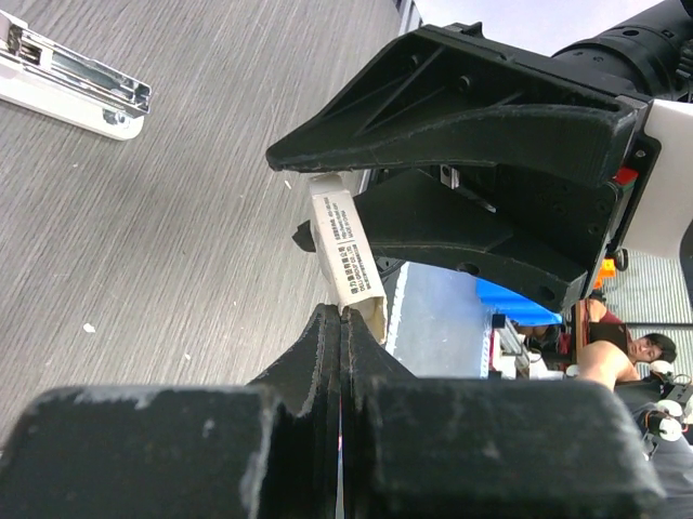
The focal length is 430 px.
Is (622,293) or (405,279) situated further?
(622,293)

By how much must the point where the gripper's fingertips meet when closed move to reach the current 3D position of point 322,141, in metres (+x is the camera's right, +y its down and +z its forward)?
(-0.007, -0.065, 0.016)

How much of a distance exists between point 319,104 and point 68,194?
0.803 feet

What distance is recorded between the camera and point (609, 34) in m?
0.176

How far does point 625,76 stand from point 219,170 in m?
0.232

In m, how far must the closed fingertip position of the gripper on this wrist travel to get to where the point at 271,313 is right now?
0.183

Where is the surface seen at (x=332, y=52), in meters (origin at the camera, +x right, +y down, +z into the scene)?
(-0.014, -0.208, 0.419)

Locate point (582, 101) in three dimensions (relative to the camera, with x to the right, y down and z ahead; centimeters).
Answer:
(7.0, -4.8, 12.6)

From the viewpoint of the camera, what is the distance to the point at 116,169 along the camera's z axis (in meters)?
0.229

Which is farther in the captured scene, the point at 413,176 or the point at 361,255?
the point at 413,176

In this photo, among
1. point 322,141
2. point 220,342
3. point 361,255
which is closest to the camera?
point 361,255

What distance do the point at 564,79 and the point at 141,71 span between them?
225 millimetres

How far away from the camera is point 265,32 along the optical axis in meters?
0.338

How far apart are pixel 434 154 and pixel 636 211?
0.073 meters

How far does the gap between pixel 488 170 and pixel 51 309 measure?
0.688ft

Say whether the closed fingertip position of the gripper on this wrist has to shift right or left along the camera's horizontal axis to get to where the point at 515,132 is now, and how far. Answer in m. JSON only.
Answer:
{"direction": "right", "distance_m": 0.056}

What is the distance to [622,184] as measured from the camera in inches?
5.32

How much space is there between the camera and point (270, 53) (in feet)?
1.114

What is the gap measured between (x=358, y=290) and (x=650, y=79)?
14.0 cm

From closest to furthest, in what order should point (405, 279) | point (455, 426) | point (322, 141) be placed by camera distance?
1. point (455, 426)
2. point (322, 141)
3. point (405, 279)

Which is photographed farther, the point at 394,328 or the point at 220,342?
the point at 394,328

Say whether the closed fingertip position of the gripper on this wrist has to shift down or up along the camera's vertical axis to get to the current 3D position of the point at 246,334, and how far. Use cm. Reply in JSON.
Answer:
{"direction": "down", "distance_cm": 3.3}

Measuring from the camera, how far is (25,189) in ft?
0.631

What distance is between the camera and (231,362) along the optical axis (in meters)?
0.287

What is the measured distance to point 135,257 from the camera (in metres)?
0.235

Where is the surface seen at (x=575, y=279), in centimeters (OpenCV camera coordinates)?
(8.6, 0.7, 16.0)

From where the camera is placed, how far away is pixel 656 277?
322.7 centimetres
